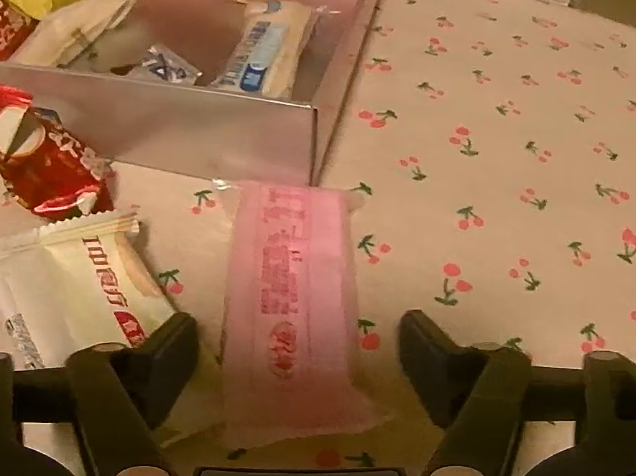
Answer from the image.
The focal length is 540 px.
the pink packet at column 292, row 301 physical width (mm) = 38
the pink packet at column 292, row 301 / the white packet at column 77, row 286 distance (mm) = 65
